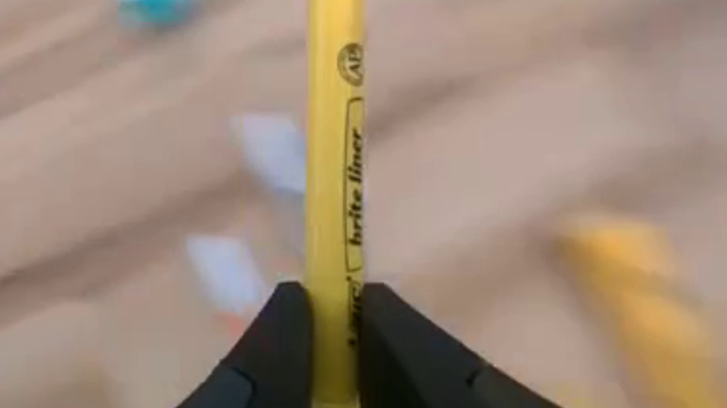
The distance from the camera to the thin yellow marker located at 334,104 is 0.105 m.
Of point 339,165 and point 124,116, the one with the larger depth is point 124,116.
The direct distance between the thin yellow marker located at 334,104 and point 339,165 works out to 0.010 m.
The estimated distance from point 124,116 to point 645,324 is 0.194 m.
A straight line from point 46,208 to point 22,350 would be 0.049 m long.
